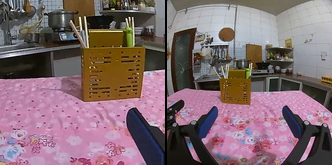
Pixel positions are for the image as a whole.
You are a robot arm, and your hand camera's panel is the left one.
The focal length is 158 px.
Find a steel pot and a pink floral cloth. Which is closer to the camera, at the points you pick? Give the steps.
Steel pot: pixel (59, 18), depth ≈ 133.0 cm
Pink floral cloth: pixel (50, 133), depth ≈ 25.9 cm
Depths: 25.9 < 133.0
Answer: pink floral cloth
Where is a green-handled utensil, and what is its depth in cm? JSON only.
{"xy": [129, 35], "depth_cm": 38.5}
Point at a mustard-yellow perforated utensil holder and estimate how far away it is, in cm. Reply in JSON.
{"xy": [112, 73], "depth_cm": 35.0}
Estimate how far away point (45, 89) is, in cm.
44.6
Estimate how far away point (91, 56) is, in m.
0.341
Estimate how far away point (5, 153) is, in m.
0.206
